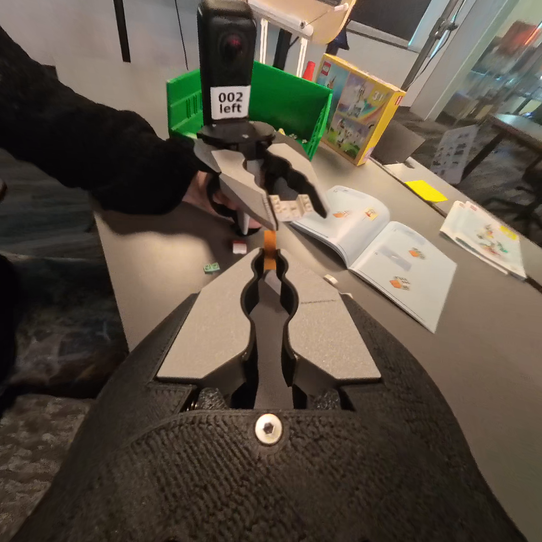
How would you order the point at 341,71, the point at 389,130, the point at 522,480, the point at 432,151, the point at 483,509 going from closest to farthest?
the point at 483,509 < the point at 522,480 < the point at 341,71 < the point at 389,130 < the point at 432,151

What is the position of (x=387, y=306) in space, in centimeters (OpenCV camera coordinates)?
(14.7, 4.5, 28.7)

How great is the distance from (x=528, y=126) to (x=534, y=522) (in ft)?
8.99

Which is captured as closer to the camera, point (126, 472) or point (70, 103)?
point (126, 472)

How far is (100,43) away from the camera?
6.557 feet

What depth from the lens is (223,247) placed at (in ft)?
0.92

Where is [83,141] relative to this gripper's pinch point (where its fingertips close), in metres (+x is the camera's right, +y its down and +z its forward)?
(-0.207, -0.130, 0.099)

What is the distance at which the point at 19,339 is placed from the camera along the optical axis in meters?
0.27

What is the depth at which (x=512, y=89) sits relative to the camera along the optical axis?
4.11 meters

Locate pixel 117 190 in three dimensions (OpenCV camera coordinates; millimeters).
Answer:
(-177, -93, 262)

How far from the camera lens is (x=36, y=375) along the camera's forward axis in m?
0.28

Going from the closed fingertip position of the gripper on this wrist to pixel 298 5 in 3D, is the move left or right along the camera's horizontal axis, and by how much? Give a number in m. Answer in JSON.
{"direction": "right", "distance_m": 0.062}

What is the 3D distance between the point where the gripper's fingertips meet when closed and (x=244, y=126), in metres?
0.16

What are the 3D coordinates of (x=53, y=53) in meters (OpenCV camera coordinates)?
(-1.825, -1.825, 1.905)

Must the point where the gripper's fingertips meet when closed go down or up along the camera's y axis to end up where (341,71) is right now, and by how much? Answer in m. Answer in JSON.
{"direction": "up", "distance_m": 0.397}

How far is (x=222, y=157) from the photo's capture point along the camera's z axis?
19.0cm

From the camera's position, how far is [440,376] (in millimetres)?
244

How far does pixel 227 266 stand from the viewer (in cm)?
26.5

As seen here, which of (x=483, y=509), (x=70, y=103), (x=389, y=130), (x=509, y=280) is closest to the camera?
(x=483, y=509)

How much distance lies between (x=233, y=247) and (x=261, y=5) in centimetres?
65.3

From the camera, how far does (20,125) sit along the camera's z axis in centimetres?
24.1

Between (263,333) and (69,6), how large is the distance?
120.69 inches

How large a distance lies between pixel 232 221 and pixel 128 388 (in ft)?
0.89

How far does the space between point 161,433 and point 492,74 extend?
6.67 m

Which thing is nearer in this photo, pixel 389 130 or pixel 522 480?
pixel 522 480

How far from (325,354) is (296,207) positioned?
123mm

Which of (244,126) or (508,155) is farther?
(508,155)
